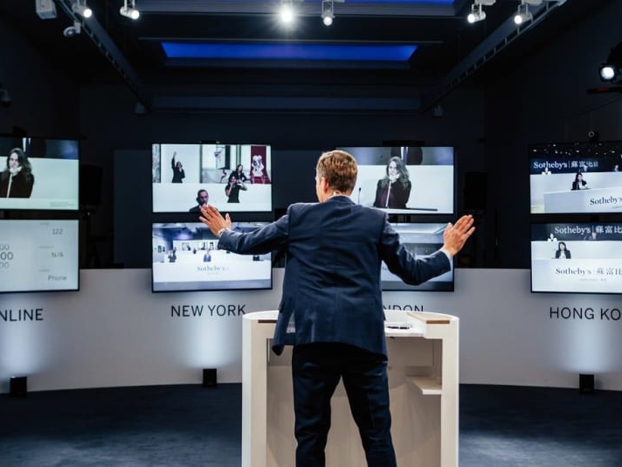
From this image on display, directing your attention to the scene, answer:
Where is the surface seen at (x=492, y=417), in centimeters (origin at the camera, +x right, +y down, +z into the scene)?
(134, 136, 492)

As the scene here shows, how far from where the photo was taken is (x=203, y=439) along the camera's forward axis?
4318 millimetres

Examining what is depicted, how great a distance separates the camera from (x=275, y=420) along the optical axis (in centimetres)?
305

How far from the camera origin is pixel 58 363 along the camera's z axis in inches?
229

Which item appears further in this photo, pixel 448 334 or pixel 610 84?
pixel 610 84

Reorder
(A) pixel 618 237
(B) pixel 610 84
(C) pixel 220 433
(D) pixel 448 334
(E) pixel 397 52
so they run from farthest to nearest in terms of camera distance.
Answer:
1. (E) pixel 397 52
2. (B) pixel 610 84
3. (A) pixel 618 237
4. (C) pixel 220 433
5. (D) pixel 448 334

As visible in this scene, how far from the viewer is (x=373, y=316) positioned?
2.35m

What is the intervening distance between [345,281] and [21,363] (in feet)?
14.2

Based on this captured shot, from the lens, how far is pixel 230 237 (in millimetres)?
2575

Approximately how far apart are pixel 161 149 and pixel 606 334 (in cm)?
419

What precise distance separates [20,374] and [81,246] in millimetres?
4038

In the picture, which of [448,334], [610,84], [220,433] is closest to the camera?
[448,334]

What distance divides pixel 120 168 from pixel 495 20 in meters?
6.01

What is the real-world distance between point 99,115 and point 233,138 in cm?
244

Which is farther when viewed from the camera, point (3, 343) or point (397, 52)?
point (397, 52)

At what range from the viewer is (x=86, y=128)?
12.0m

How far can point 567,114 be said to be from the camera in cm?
924

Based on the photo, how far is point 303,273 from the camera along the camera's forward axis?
7.87 ft

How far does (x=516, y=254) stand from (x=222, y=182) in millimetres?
6155

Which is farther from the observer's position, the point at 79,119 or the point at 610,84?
the point at 79,119

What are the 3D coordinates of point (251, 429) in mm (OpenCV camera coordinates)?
(-245, 803, 2738)

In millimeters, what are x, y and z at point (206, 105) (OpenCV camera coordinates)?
(-1784, -2188, 11439)

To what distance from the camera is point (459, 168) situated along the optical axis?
12145 millimetres
